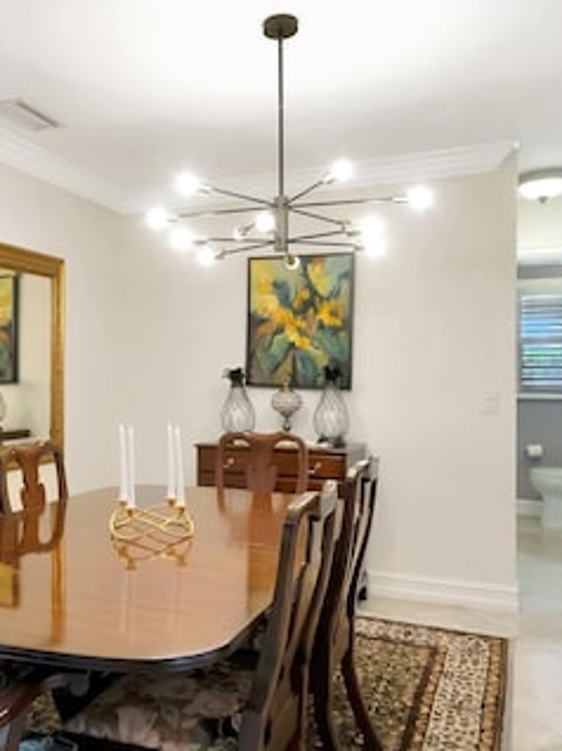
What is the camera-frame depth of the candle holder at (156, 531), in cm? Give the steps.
Edge pixels: (107, 531), (195, 531)
Physical span across the line of sight ≈ 29.2 cm
Span in the image = 195 − 107 = 88 px
Focal length ≈ 700 px
Distance from the camera = focal length × physical span ÷ span in the image = 700 × 29.2 ÷ 88 = 232.3 cm
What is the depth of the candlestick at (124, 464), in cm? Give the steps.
Edge pixels: (125, 424), (126, 504)
Physical span across the line of sight ≈ 26.0 cm
Span in the image = √((126 − 125)² + (504 − 424)²) = 80 px
Distance from the camera = focal length × physical span ÷ span in the image = 700 × 26.0 ÷ 80 = 227.5 cm
